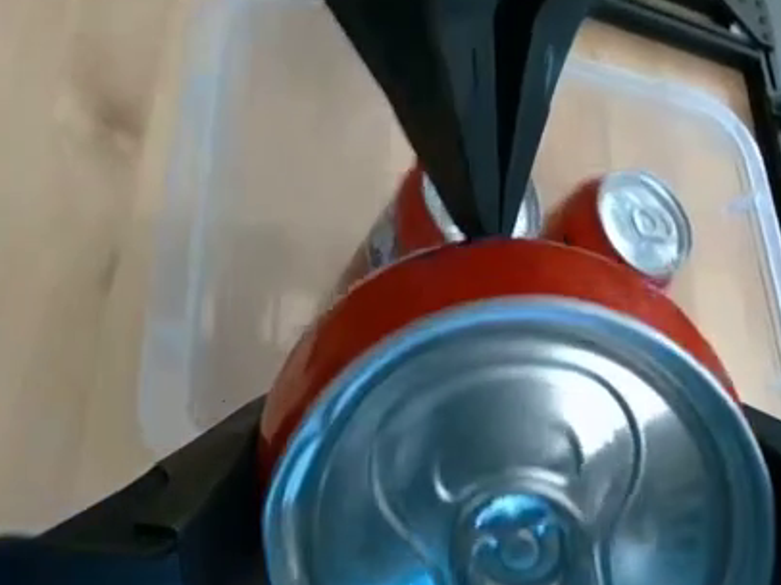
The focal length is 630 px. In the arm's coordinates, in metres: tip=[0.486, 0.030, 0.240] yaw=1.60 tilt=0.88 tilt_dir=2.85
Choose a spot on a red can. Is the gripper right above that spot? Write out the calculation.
Red can: pixel (512, 455)
Spot straight below the gripper: (498, 423)
Offset right in the image ≈ -0.011 m, after correcting for the viewing angle (in raw pixels, the point is right of the landing spot)
Offset up in the image ≈ -0.013 m
Image right, in the arm's axes = (cos(yaw), sin(yaw)) = (cos(1.60), sin(1.60)) = (-0.029, 1.000)
Image up, in the arm's axes = (-sin(yaw), cos(yaw)) = (-1.000, -0.029)
Move = offset right × image right + offset up × image up = -0.011 × (-0.029, 1.000) + (-0.013) × (-1.000, -0.029) = (0.013, -0.011) m
Goal = tip + move = (0.486, 0.030) + (0.013, -0.011) = (0.499, 0.019) m
Distance to move = √(0.013² + (-0.011)²) = 0.017 m
Lined up (within 0.02 m)? 0.017 < 0.02, so yes
